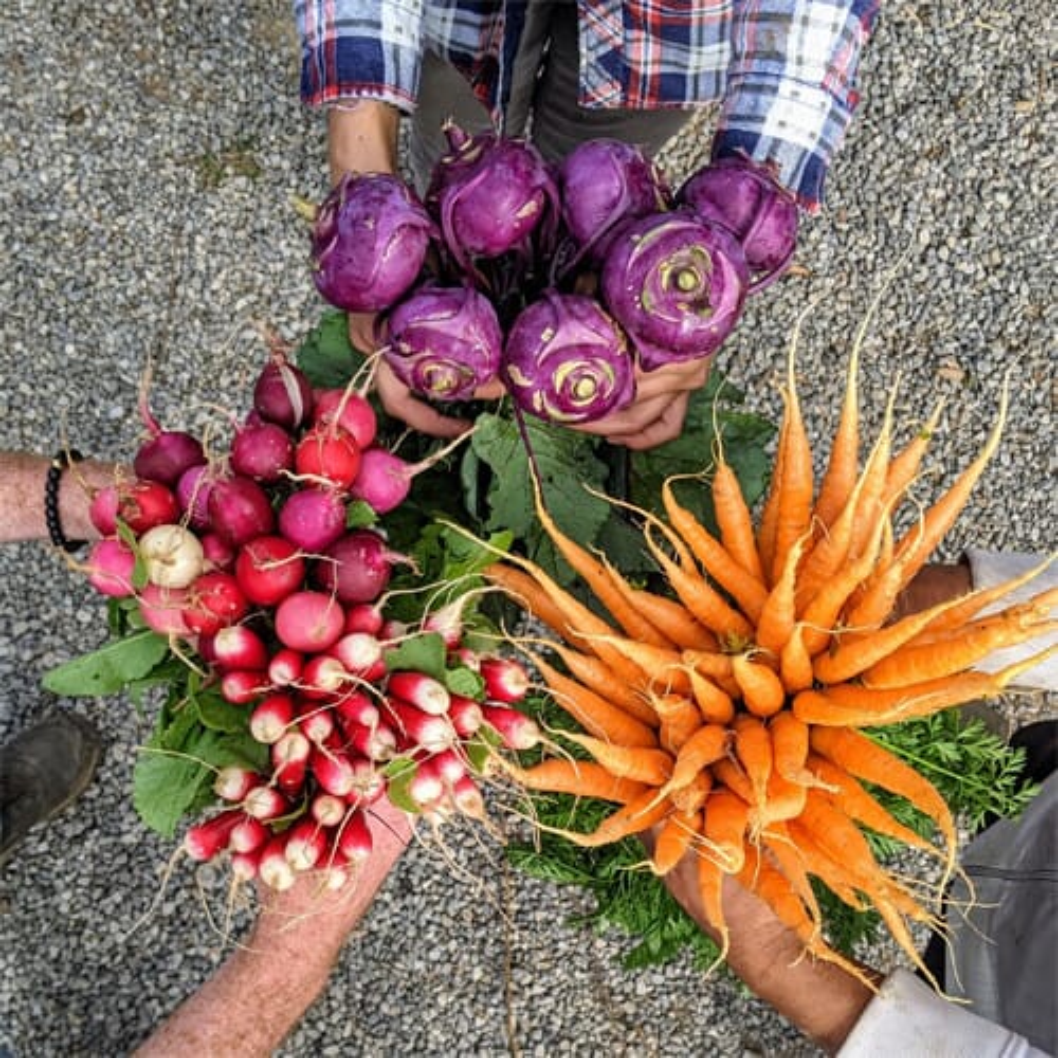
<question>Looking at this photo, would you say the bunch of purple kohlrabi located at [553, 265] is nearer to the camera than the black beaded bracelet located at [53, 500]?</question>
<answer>Yes.</answer>
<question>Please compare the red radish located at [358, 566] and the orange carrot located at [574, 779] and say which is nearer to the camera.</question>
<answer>The red radish.</answer>
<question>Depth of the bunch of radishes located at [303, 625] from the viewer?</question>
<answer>79.2 cm.</answer>
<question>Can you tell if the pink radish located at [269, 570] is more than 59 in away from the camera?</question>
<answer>No.</answer>
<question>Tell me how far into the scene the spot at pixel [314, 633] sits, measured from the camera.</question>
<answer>79.6 cm.</answer>
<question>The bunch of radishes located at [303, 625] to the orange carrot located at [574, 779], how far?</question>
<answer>25.8 cm.</answer>
